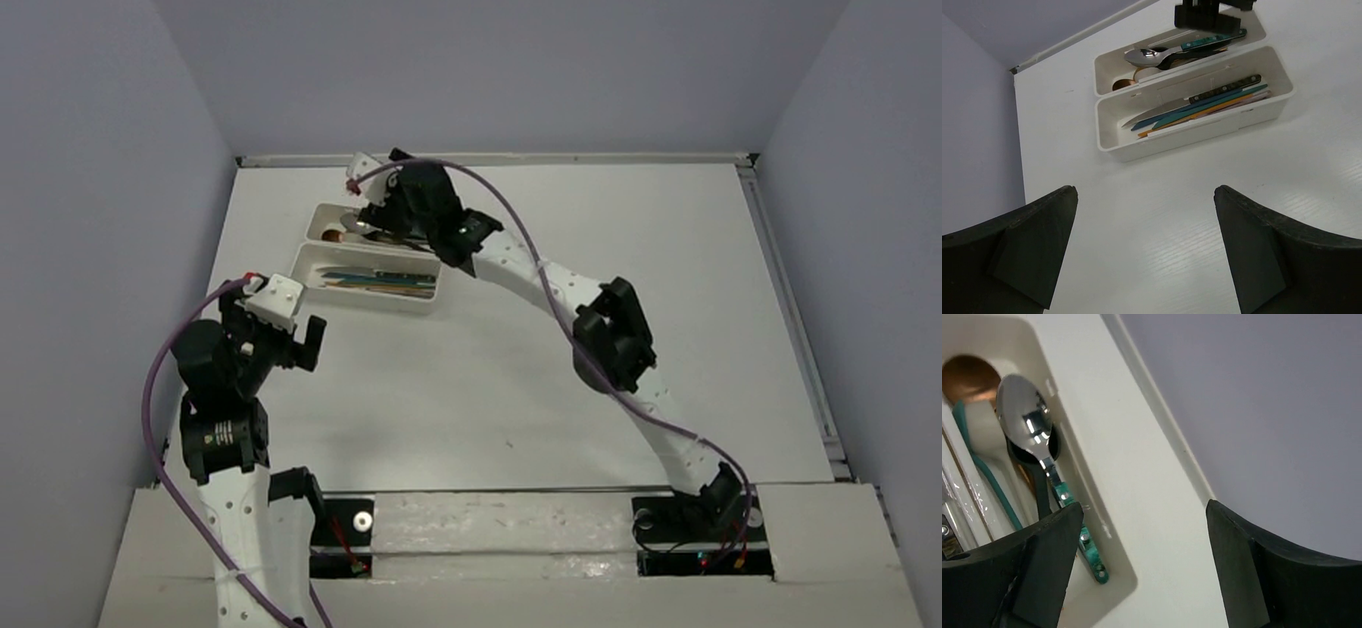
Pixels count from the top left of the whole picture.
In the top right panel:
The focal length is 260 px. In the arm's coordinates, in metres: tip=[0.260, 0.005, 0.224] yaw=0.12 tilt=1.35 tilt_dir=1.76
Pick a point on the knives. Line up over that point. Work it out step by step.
Knives: pixel (1204, 105)
Going straight down, the gripper lands at: (1197, 241)
Gap right in the image ≈ 0.030 m
Gap up in the image ≈ 0.206 m
Image right, in the arm's axes = (cos(yaw), sin(yaw)) = (cos(0.12), sin(0.12)) = (0.993, 0.120)
Image up, in the arm's axes = (-sin(yaw), cos(yaw)) = (-0.120, 0.993)
Move = gap right × image right + gap up × image up = 0.030 × (0.993, 0.120) + 0.206 × (-0.120, 0.993) = (0.005, 0.208) m
Goal = tip + move = (0.260, 0.005) + (0.005, 0.208) = (0.265, 0.213) m
Length of the move = √(0.005² + 0.208²) = 0.208 m
Lined up before the move (within 0.02 m)? 0.208 ≥ 0.02, so no
